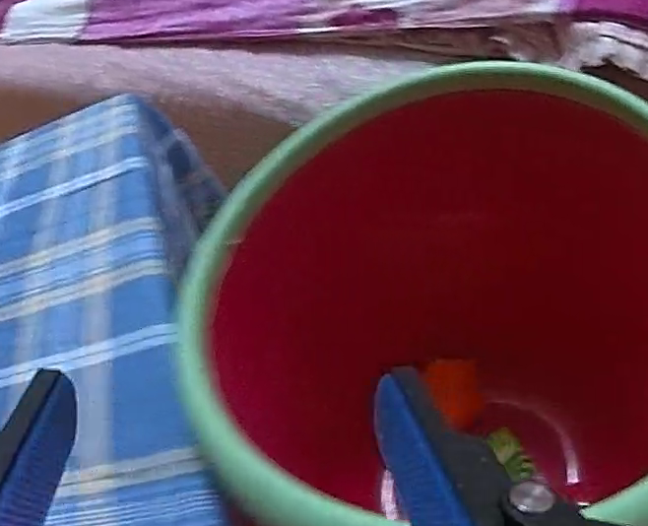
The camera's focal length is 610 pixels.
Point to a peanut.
Peanut not found

Find the orange scrap. Give the pixel, then the depth in inches.
(x=452, y=383), 16.8 inches

